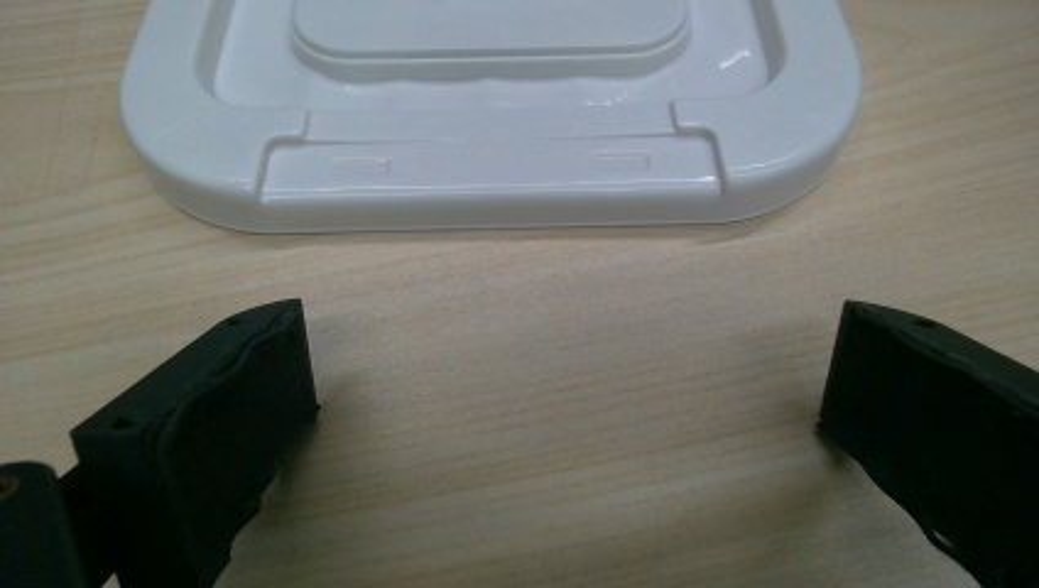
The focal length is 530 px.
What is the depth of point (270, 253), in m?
0.115
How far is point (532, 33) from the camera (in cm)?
12.6
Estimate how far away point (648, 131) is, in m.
0.116
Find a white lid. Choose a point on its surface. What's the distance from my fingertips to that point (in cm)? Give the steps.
Where the fingertips would meet: pixel (564, 329), depth: about 11.4 cm
White lid: pixel (491, 111), depth: about 12.1 cm
Forward = object depth - fingertip depth = 12.1 - 11.4 = 0.7 cm
Right of the fingertips: about -1.6 cm
Down from the fingertips: about -4.9 cm
Distance = sqrt(forward^2 + right^2 + down^2) = sqrt(0.7^2 + (-1.6)^2 + (-4.9)^2) = 5.2 cm
